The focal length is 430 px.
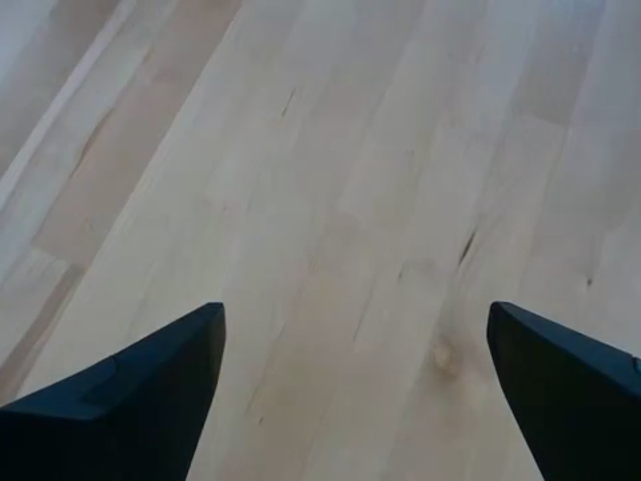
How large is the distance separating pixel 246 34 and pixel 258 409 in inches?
11.29

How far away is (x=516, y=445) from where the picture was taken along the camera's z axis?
0.907 ft

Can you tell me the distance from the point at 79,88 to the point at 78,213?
0.103 meters

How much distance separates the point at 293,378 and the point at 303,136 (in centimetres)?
17.5

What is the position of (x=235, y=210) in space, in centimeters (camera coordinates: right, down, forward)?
(-6.1, -2.2, 31.1)

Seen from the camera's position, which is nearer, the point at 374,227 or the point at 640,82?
the point at 374,227

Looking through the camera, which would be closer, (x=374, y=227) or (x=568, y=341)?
(x=568, y=341)

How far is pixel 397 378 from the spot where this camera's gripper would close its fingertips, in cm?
19.4

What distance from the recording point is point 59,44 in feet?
1.120

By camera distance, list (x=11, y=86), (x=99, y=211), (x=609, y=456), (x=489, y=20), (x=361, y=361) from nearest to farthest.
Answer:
1. (x=609, y=456)
2. (x=361, y=361)
3. (x=99, y=211)
4. (x=11, y=86)
5. (x=489, y=20)

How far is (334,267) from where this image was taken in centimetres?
30.2

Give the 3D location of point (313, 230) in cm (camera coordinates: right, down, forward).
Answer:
(-0.5, -0.7, 30.9)

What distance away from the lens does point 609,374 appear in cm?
6.8

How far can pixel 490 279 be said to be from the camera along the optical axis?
30.4 centimetres

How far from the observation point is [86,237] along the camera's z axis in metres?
0.302

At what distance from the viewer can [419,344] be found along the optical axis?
11.46 inches

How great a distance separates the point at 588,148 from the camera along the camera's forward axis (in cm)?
33.3

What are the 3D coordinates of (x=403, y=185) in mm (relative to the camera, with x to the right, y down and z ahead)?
(61, -41, 320)

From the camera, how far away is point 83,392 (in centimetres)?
6.2

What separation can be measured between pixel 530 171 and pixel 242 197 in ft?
0.709

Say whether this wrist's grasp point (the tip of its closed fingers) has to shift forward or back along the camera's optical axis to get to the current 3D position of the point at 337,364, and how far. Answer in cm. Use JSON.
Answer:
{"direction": "forward", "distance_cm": 17.6}

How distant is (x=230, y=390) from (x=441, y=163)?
0.723 ft

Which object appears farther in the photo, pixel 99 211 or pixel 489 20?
pixel 489 20

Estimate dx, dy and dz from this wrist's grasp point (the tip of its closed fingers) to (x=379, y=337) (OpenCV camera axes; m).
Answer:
(0.032, 0.045, 0.182)

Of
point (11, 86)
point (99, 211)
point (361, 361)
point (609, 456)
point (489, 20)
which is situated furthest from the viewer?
point (489, 20)

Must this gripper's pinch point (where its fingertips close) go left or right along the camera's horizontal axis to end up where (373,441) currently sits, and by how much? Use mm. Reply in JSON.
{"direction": "right", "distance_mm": 26}

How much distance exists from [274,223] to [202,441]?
0.495ft
